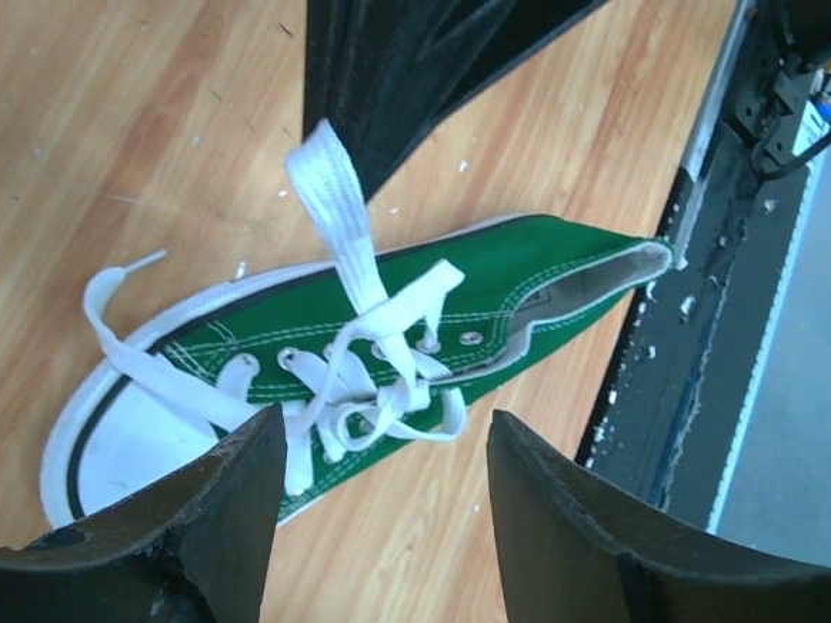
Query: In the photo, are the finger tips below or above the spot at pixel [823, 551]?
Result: Above
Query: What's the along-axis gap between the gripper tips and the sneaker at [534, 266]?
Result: 11.8 cm
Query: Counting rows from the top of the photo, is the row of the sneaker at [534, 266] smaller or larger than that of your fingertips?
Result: Smaller
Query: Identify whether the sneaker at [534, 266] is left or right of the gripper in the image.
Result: Right
